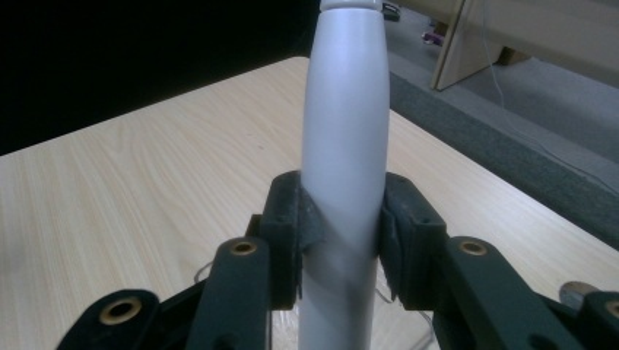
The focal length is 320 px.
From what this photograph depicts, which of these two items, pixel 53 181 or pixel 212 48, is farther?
pixel 212 48

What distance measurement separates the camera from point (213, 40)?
0.653m

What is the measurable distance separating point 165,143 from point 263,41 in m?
0.409

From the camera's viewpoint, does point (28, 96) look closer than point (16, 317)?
No

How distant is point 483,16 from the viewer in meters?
1.289

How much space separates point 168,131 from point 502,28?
1349mm

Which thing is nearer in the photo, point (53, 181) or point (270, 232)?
point (270, 232)

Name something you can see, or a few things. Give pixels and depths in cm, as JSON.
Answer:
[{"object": "electric toothbrush", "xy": [343, 146], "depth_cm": 8.0}]

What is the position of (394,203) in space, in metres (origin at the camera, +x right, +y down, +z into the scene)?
(0.022, 0.007, 0.080)

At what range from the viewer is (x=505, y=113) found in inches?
58.84

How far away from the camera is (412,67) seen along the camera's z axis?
174.6 cm

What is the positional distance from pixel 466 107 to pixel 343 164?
165.8cm

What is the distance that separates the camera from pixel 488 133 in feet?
4.651

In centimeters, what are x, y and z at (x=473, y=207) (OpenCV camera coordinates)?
(18.4, 3.7, 35.3)

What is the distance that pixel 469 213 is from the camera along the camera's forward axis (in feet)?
1.138

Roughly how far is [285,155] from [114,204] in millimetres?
205

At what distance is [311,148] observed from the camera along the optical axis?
0.272 ft

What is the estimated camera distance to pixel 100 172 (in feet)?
1.274
